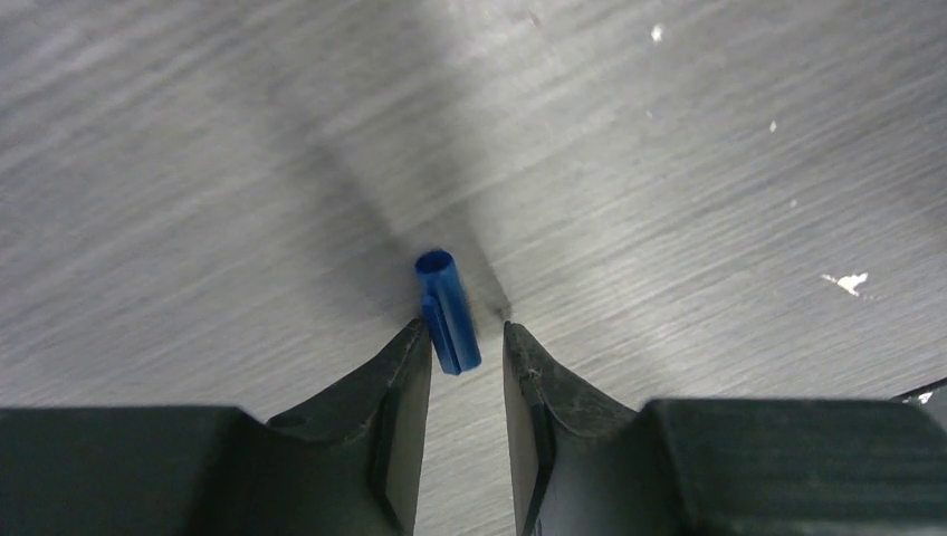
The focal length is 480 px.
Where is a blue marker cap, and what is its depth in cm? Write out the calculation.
Position in the image: (445, 309)
Opposite edges: (424, 319), (467, 305)
Size in pixels = √((467 - 424)² + (319 - 305)²) = 45 px
Real size ≈ 1.3 cm
Depth = focal length × real size / size in pixels = 480 × 1.3 / 45 = 13.9 cm
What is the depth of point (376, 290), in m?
0.139
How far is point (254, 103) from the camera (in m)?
0.103
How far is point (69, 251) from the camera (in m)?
0.116
